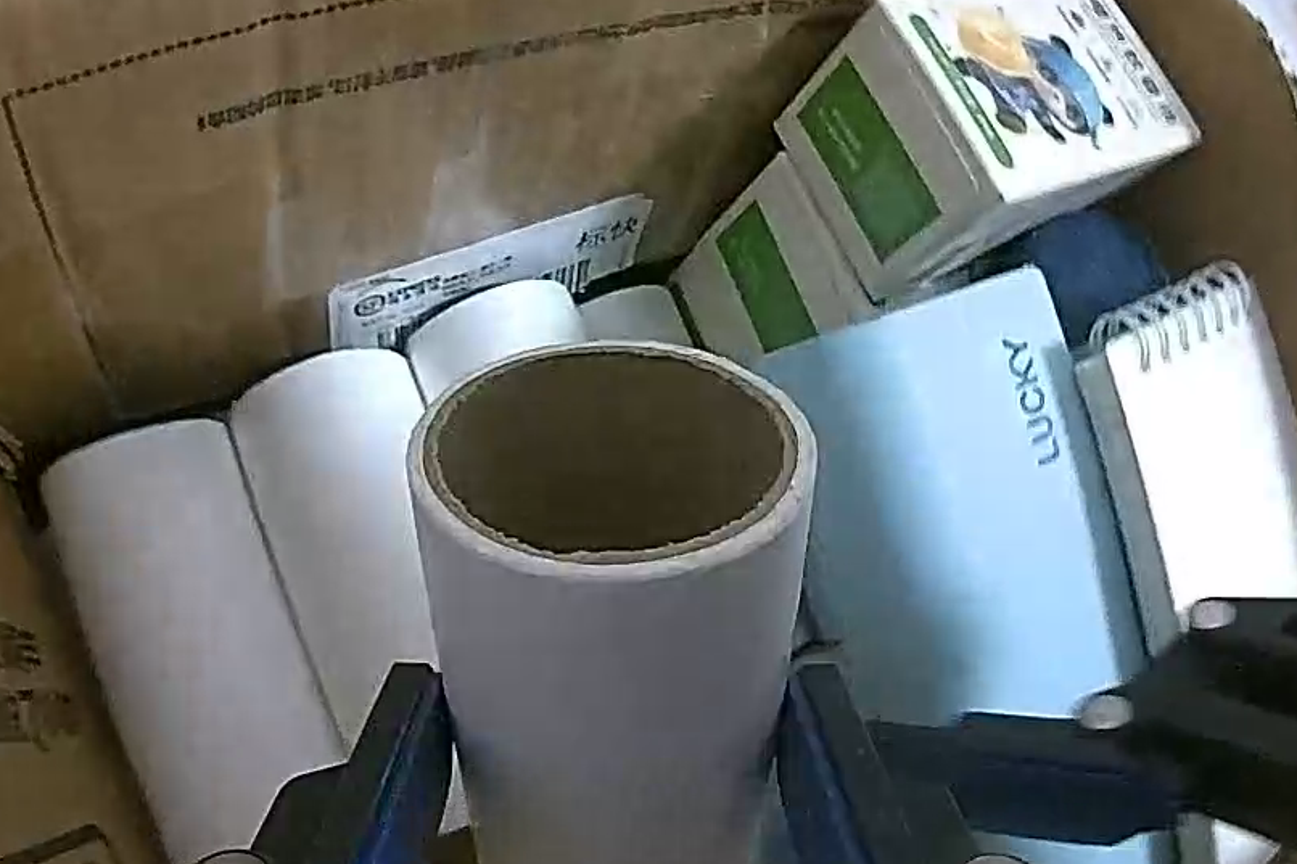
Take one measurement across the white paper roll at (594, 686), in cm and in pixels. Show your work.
True size ≈ 3.7 cm
Endpoints: (446, 686), (782, 686)
Apparent size = 782 - 446 = 336 px
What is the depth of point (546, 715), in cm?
9.9
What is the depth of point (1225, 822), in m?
0.118
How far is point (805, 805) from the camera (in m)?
0.103
